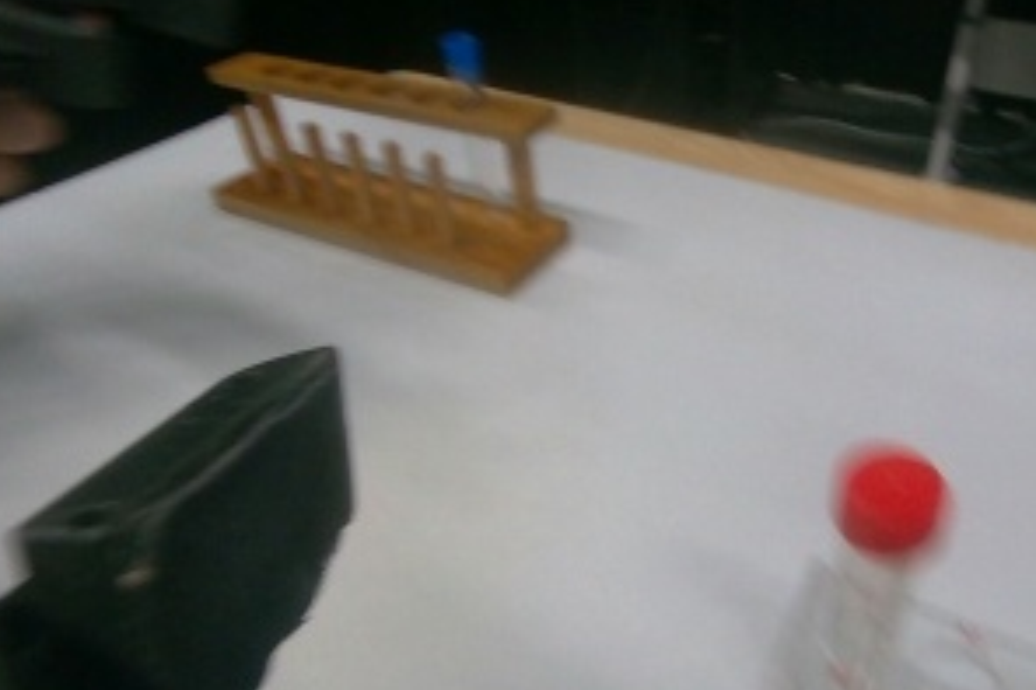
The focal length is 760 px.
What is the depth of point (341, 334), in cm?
39.9
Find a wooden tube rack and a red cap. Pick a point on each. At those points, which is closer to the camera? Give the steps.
Wooden tube rack: pixel (355, 204), depth ≈ 47.3 cm
Red cap: pixel (890, 488), depth ≈ 14.5 cm
Compare the depths: 14.5 < 47.3
Closer: red cap
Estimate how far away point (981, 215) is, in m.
0.516
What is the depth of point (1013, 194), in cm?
174.4
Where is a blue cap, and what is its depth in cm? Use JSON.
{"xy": [460, 43], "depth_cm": 39.0}
